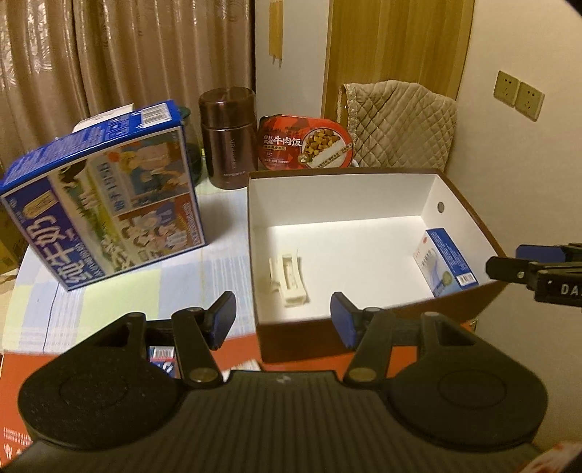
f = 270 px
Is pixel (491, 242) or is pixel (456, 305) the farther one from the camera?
pixel (491, 242)
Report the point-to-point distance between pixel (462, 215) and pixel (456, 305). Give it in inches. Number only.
7.0
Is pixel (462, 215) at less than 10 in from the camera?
no
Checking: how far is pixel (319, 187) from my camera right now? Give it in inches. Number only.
16.7
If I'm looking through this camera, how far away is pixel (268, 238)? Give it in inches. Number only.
18.0
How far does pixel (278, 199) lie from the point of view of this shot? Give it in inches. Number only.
17.1
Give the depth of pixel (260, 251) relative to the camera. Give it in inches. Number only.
17.2
